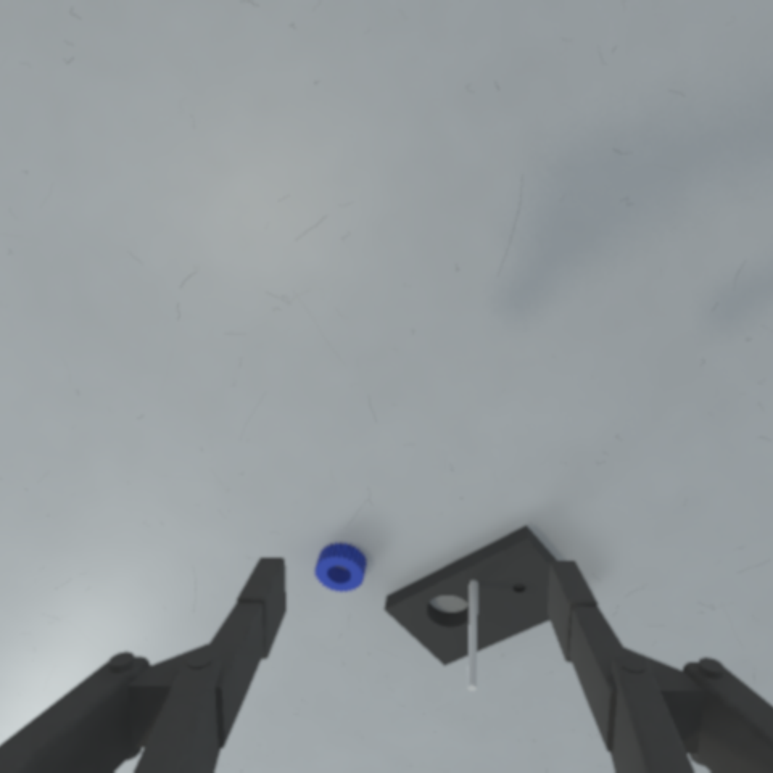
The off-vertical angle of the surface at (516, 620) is 90 degrees.
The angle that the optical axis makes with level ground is 60 degrees.
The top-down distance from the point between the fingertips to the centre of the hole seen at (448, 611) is 6 in.
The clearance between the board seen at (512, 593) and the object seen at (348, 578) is 1 in.
